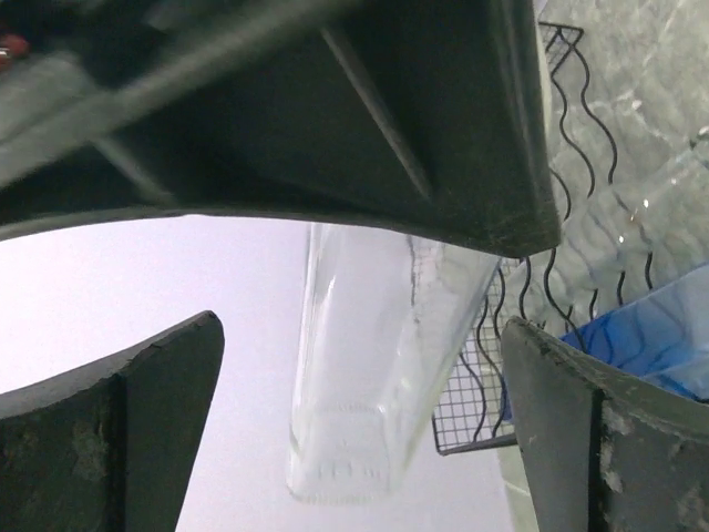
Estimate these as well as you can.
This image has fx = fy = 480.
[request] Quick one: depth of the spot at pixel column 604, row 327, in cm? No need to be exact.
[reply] About 35 centimetres.
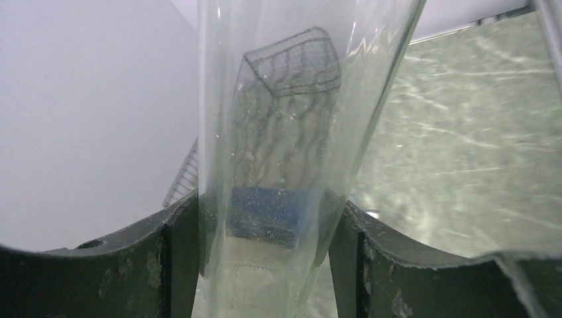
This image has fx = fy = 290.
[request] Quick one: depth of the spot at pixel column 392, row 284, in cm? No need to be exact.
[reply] About 7 centimetres.
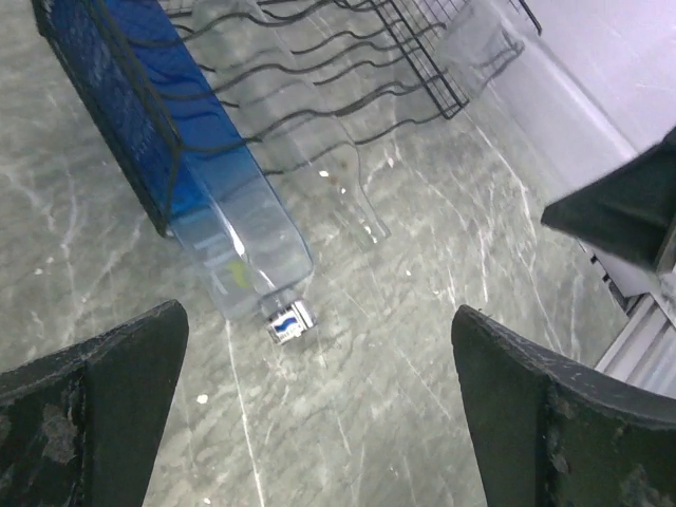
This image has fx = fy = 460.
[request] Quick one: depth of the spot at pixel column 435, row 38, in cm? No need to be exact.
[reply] About 59 centimetres.
